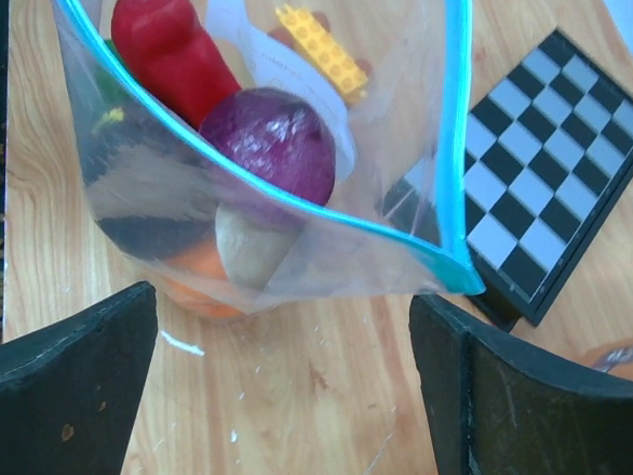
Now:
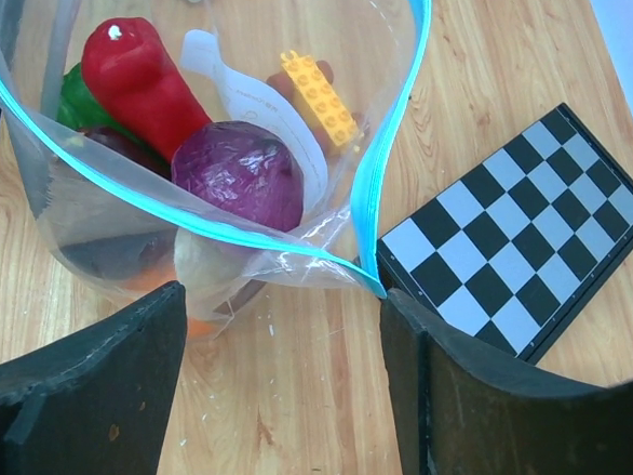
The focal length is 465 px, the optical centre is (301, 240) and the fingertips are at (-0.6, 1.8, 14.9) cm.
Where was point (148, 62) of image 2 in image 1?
[178, 20]
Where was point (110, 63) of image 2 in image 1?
[141, 22]
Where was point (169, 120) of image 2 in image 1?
[198, 86]
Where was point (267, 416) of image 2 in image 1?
[317, 361]
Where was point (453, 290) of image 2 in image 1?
[478, 219]
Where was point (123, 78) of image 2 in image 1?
[154, 38]
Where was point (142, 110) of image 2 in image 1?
[172, 74]
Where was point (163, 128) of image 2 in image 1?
[192, 94]
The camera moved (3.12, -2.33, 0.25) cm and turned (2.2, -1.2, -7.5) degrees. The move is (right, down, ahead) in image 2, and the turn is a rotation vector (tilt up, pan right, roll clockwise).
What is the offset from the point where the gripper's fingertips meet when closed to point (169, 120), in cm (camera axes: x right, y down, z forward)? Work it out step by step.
Same point in image 1: (198, 86)
Lens distortion: small
With the camera's turn undone = (198, 86) rotated by (-2.2, 1.2, 7.5) degrees = (229, 95)
Shift in x = 229 - 169 = 60 px
Pixels from centre = 229 - 301 = -72 px
Depth = (focal length * move right - pixels from centre * move ahead) / shift = (465 * 3.12 - (-72) * 0.25) / 60 = (1450.8 - (-18)) / 60 = 1468.8 / 60 = 24.5 cm
Right of the camera = (x - centre x) * depth / focal length = (169 - 301) * 24.5 / 465 = -7.0 cm
Down from the camera = (y - centre y) * depth / focal length = (120 - 240) * 24.5 / 465 = -6.3 cm
From the fingertips = (right, down, depth) - fingertips = (-7.0, -6.3, 24.5) - (-0.6, 1.8, 14.9) = (-6.4, -8.1, 9.6) cm
Between the fingers? no
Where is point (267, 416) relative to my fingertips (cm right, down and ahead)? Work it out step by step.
Same point in image 1: (317, 361)
Lens distortion: small
With the camera's turn undone = (317, 361) rotated by (-2.2, 1.2, 7.5) degrees = (310, 382)
Shift in x = 310 - 267 = 43 px
Pixels from centre = 310 - 301 = 9 px
Depth = (focal length * move right - pixels from centre * move ahead) / shift = (465 * 3.12 - 9 * 0.25) / 43 = (1450.8 - 2.25) / 43 = 1448.55 / 43 = 33.7 cm
Right of the camera = (x - centre x) * depth / focal length = (267 - 301) * 33.7 / 465 = -2.5 cm
Down from the camera = (y - centre y) * depth / focal length = (416 - 240) * 33.7 / 465 = 12.8 cm
From the fingertips = (right, down, depth) - fingertips = (-2.5, 12.8, 33.7) - (-0.6, 1.8, 14.9) = (-1.9, 11.0, 18.8) cm
Between the fingers? no
